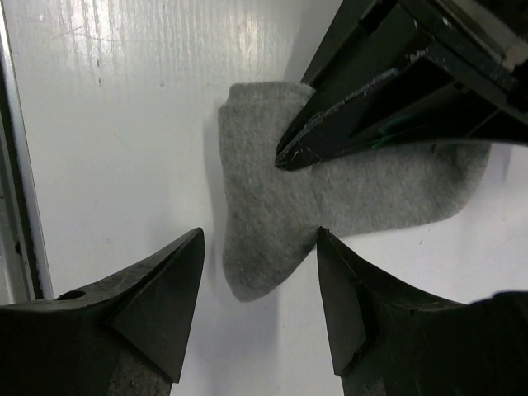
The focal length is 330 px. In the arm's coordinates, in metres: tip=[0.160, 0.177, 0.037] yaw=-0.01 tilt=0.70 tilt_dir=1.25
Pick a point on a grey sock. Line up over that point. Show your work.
Grey sock: pixel (406, 186)
Going straight down, the gripper lands at: (252, 225)
Error right in the picture ≈ 0.099 m
Error up in the picture ≈ 0.014 m
Picture right, in the arm's axes = (cos(yaw), sin(yaw)) = (cos(-0.01), sin(-0.01)) = (1.000, -0.010)
Picture up, in the arm's axes = (-sin(yaw), cos(yaw)) = (0.010, 1.000)
Move = error right · picture right + error up · picture up = 0.099 · (1.000, -0.010) + 0.014 · (0.010, 1.000) = (0.099, 0.013) m
Target = tip + move = (0.160, 0.177) + (0.099, 0.013) = (0.259, 0.190) m
Distance to move = √(0.099² + 0.013²) = 0.100 m
Lined up before the move (within 0.02 m)? 0.100 ≥ 0.02, so no
